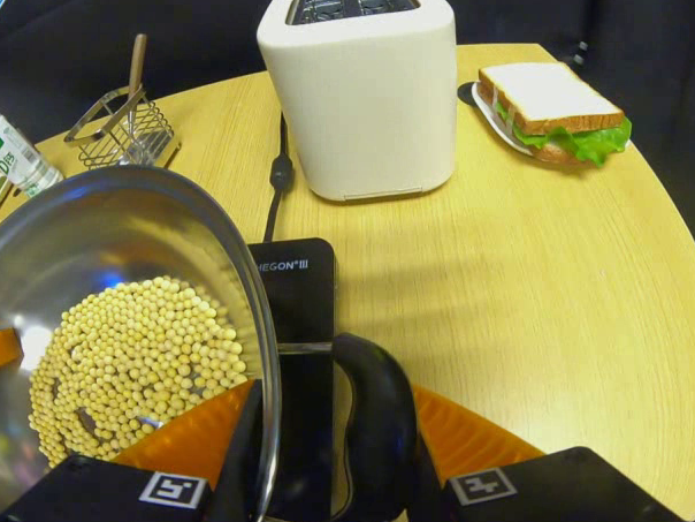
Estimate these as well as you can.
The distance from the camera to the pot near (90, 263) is 20.4 centimetres.
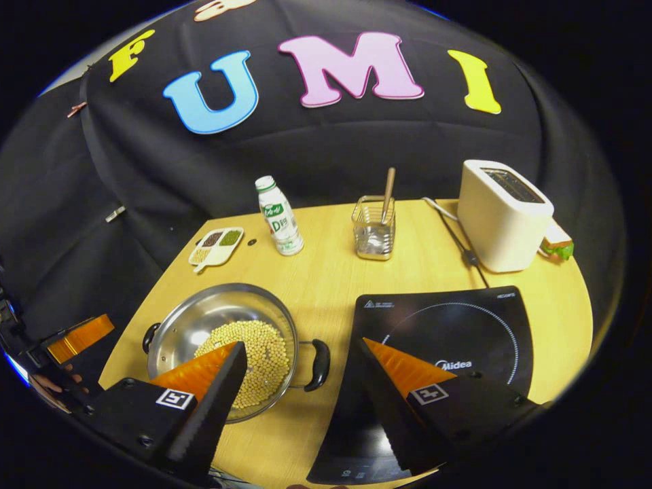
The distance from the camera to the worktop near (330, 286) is 41.9 centimetres.
